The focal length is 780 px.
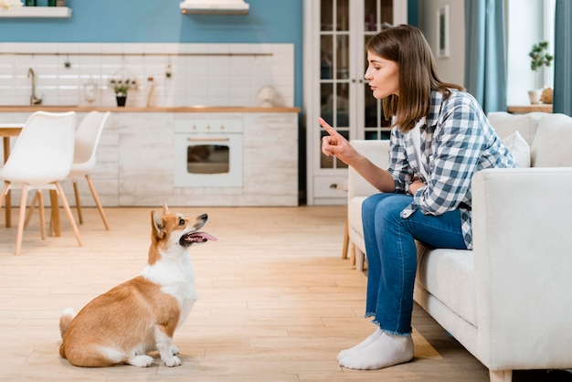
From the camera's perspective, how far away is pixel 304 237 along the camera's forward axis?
4941 mm

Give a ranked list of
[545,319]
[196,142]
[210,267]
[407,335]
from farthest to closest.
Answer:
[196,142]
[210,267]
[407,335]
[545,319]

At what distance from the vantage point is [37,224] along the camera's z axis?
17.7ft

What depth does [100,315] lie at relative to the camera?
2256mm

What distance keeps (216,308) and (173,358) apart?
755 mm

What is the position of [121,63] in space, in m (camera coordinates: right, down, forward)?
(-1.48, -1.15, 7.04)

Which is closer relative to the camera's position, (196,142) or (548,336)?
(548,336)

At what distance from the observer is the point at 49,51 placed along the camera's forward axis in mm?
6984

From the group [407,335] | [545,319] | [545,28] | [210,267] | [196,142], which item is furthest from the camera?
[196,142]

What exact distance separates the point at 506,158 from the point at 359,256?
5.38 ft

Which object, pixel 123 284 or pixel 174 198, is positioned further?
pixel 174 198

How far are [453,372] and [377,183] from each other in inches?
27.0

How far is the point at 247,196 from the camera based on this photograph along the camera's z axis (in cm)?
661

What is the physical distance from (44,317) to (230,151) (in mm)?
3792

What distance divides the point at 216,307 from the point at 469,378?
1179mm

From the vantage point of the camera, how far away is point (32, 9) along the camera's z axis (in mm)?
6777

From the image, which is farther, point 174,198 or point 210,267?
point 174,198

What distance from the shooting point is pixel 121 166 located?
6535mm

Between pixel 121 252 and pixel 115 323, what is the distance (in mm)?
2126

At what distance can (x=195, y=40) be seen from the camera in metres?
7.06

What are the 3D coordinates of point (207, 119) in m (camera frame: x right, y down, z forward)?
(-0.66, -0.60, 6.54)

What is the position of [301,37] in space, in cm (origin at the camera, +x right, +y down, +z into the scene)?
(14, -140, 714)

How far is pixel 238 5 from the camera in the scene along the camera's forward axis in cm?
663
